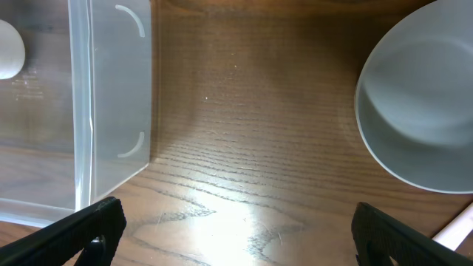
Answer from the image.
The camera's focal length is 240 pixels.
The gap from the gripper tips to the container located at <76, 96> is around 8.4 inches.
